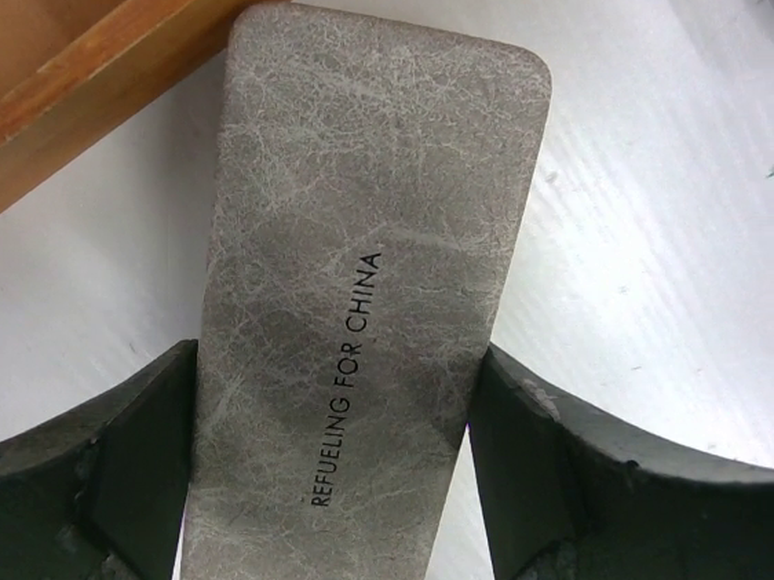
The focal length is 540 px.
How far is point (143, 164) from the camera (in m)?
0.14
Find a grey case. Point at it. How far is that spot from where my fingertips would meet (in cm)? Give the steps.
Where the fingertips would meet: at (332, 348), depth ≈ 14.9 cm
Grey case: at (380, 141), depth ≈ 10.8 cm
Forward = object depth - fingertip depth = 10.8 - 14.9 = -4.1 cm
Right of the fingertips ≈ 1.0 cm
Down from the fingertips ≈ -4.7 cm
Total distance = √(forward² + right² + down²) = √((-4.1)² + 1.0² + (-4.7)²) = 6.3 cm
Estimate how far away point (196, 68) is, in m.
0.13
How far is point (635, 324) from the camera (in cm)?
15.8
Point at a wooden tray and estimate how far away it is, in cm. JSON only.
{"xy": [28, 51], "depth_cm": 13.2}
